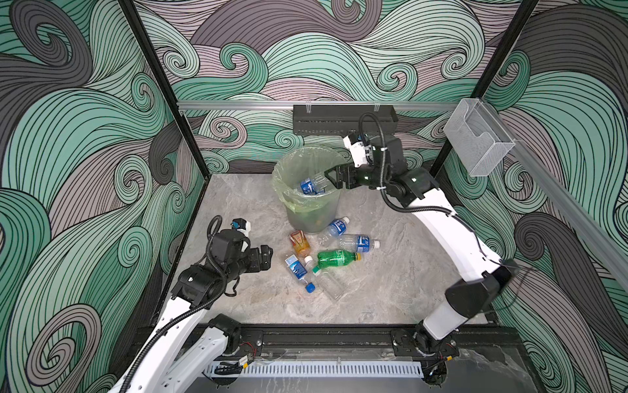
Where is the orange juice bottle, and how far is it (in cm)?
(302, 245), 91.7 cm
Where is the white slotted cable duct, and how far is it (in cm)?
(399, 369), 71.2 cm
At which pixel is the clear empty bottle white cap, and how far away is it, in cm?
(332, 286), 86.5 cm
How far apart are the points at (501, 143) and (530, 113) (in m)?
0.106
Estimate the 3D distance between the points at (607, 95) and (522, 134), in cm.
21.5
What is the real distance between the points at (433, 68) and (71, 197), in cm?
116.9
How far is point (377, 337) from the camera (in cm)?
77.4
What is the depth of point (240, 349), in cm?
73.2
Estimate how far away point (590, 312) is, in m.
0.576
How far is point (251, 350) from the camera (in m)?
0.729
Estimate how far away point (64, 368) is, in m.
0.547
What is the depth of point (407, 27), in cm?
78.1
